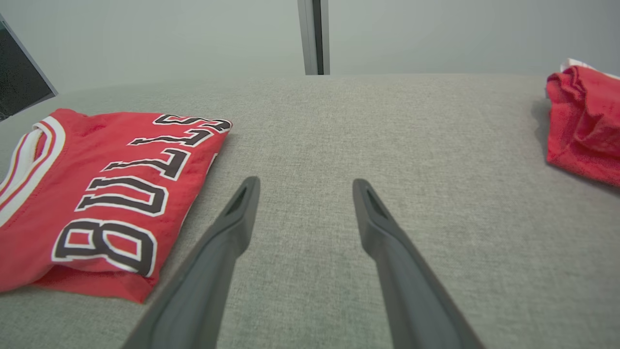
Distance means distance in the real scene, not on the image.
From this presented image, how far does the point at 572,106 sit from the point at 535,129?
0.111 ft

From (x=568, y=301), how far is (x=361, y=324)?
0.353 feet

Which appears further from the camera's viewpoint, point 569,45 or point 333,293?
point 569,45

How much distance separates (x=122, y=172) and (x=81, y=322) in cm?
9.2

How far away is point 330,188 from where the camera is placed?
7.04 inches

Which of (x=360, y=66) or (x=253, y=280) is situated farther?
(x=360, y=66)

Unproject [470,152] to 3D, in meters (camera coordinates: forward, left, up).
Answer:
(0.196, -0.135, 0.016)

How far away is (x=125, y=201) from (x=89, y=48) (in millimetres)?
918

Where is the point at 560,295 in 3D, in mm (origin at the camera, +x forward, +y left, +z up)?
(116, -131, -64)

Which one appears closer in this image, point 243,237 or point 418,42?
point 243,237

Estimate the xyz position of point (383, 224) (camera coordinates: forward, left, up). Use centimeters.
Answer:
(8.2, -2.6, -1.8)

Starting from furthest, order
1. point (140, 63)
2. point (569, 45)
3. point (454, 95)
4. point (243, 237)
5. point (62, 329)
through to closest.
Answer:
point (140, 63) → point (569, 45) → point (454, 95) → point (62, 329) → point (243, 237)

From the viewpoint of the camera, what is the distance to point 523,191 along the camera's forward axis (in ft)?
0.536

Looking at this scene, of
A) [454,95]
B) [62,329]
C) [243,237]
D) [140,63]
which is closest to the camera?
[243,237]

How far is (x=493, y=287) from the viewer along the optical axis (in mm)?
122

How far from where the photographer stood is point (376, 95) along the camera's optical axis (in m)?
0.294

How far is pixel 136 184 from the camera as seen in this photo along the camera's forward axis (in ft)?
0.513

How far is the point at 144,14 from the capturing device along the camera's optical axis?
640 mm

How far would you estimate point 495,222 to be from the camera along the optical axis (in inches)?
5.83

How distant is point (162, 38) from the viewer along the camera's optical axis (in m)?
0.678

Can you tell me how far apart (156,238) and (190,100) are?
0.260 metres

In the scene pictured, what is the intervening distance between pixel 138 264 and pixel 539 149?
0.993 ft

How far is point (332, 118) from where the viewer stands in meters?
0.253
